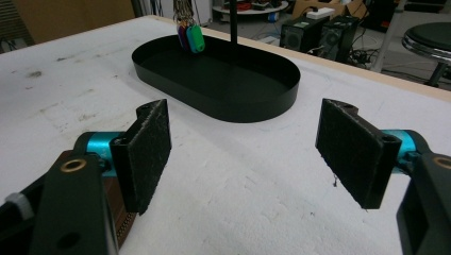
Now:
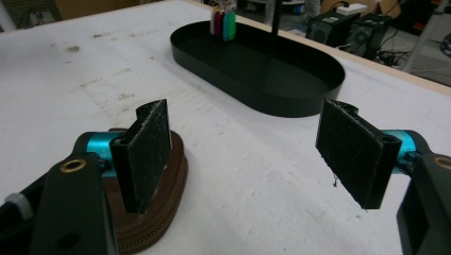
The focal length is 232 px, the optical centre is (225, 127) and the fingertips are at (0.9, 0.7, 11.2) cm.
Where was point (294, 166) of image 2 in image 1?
[251, 170]
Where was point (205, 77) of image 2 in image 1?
[168, 90]
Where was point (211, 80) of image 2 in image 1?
[173, 93]
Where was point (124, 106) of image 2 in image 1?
[84, 127]
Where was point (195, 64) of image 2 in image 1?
[157, 79]
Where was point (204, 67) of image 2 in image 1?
[165, 81]
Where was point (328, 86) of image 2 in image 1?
[286, 88]
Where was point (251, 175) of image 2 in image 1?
[208, 184]
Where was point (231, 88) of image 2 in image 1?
[193, 100]
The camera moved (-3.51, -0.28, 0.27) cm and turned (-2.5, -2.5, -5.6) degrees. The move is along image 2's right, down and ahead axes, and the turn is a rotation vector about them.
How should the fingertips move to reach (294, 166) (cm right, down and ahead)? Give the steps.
Same point in image 1: (251, 170)
Lens distortion: small
Without the rotation = (251, 170) rotated by (2.5, 2.5, 5.6) degrees = (257, 163)
Disparity in x = 257 - 294 = -37 px
Pixels from centre = 257 - 225 = 32 px
Depth = (focal length × move right - pixels from centre × move ahead) / disparity = (232 × (-3.51) - 32 × 0.27) / (-37) = (-814.32 - 8.64) / (-37) = -822.96 / (-37) = 22.2 cm
Right of the camera = (x - centre x) × depth / focal length = (294 - 225) × 22.2 / 232 = 6.6 cm
Down from the camera = (y - centre y) × depth / focal length = (166 - 127) × 22.2 / 232 = 3.7 cm
From the fingertips = (right, down, depth) - fingertips = (6.6, 3.7, 22.2) - (0.9, 0.7, 11.2) = (5.7, 3.0, 11.0) cm
Between the fingers? no
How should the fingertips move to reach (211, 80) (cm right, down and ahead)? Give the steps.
Same point in image 1: (173, 93)
Lens distortion: small
Without the rotation = (173, 93) rotated by (2.5, 2.5, 5.6) degrees = (187, 79)
Disparity in x = 187 - 211 = -24 px
Pixels from centre = 187 - 225 = -38 px
Depth = (focal length × move right - pixels from centre × move ahead) / disparity = (232 × (-3.51) - (-38) × 0.27) / (-24) = (-814.32 - (-10.26)) / (-24) = -804.06 / (-24) = 33.5 cm
Right of the camera = (x - centre x) × depth / focal length = (211 - 225) × 33.5 / 232 = -2.0 cm
Down from the camera = (y - centre y) × depth / focal length = (80 - 127) × 33.5 / 232 = -6.8 cm
From the fingertips = (right, down, depth) - fingertips = (-2.0, -6.8, 33.5) - (0.9, 0.7, 11.2) = (-2.9, -7.5, 22.3) cm
Between the fingers? no
